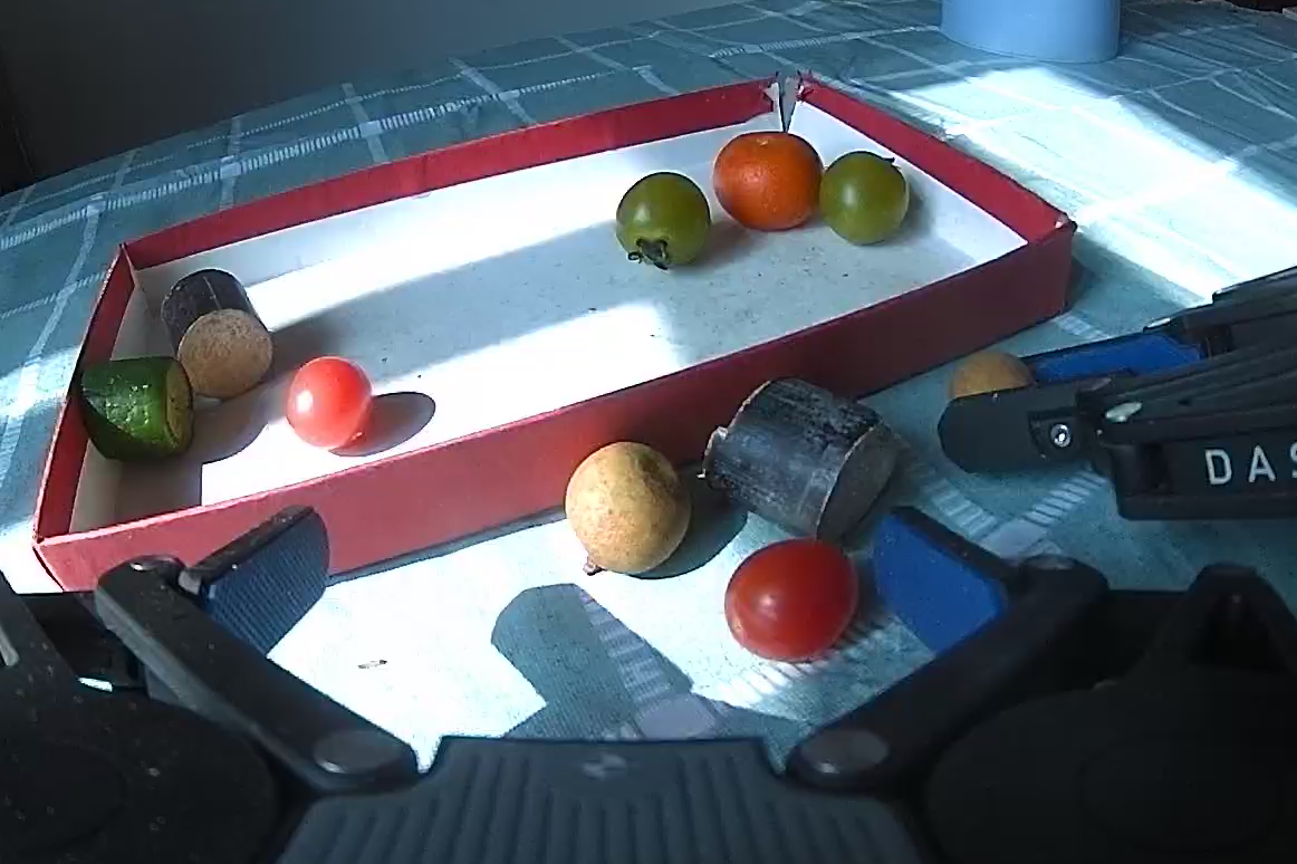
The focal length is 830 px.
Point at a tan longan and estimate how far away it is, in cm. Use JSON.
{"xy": [627, 508], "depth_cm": 18.0}
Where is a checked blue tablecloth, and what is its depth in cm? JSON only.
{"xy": [1182, 127], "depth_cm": 39.4}
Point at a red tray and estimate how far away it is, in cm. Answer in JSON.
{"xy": [448, 474], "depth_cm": 18.8}
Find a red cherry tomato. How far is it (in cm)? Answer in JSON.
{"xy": [791, 598], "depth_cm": 15.5}
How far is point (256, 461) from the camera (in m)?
0.235
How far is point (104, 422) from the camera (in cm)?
21.8
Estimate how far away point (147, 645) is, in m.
0.076
